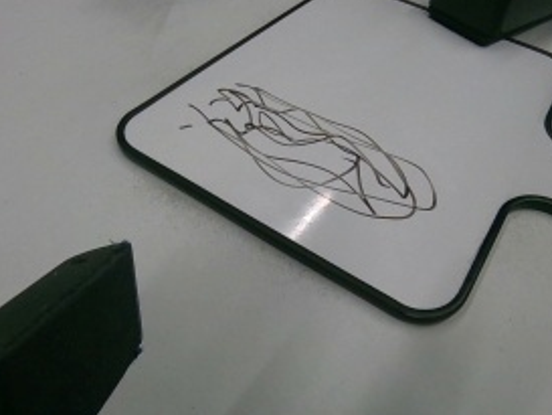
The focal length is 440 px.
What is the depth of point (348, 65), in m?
0.237
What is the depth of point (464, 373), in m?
0.142
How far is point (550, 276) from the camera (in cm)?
16.7
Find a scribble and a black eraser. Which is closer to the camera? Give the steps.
Scribble: pixel (312, 152), depth ≈ 19.4 cm
Black eraser: pixel (488, 11), depth ≈ 24.5 cm
Comparison: 19.4 < 24.5
Closer to the camera: scribble
